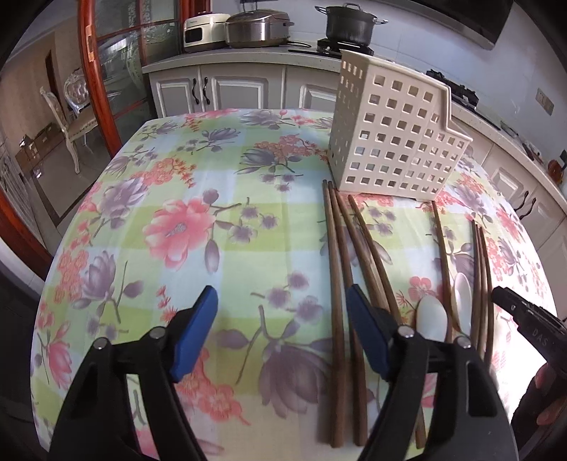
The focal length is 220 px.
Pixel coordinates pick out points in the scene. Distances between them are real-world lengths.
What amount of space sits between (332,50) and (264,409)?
992 millimetres

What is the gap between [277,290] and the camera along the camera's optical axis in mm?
166

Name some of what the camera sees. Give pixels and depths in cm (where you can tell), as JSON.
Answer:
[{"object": "chair", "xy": [81, 124]}, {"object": "pot", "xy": [349, 21]}, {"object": "tablecloth", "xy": [184, 231], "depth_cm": 19.6}, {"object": "white perforated basket", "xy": [393, 141], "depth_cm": 17.8}]

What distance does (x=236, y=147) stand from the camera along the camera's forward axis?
0.945 feet

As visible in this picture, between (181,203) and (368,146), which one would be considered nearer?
(368,146)

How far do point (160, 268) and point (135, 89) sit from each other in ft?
4.466

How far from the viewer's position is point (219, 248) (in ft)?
0.610

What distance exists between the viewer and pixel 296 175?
0.831 feet

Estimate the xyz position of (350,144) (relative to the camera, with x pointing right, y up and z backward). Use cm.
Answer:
(6.3, 8.3, -18.4)

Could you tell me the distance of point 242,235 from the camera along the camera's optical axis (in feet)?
0.641

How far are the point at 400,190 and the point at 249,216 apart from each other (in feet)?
0.570

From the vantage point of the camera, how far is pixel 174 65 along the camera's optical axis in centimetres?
65.9

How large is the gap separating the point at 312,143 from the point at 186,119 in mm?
258

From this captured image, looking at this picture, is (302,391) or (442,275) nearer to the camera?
(302,391)

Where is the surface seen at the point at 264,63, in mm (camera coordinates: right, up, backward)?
(-61, 582, -580)

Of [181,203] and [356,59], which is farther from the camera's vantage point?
[181,203]

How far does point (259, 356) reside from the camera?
13.4cm

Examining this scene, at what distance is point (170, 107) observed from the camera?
2.873 feet
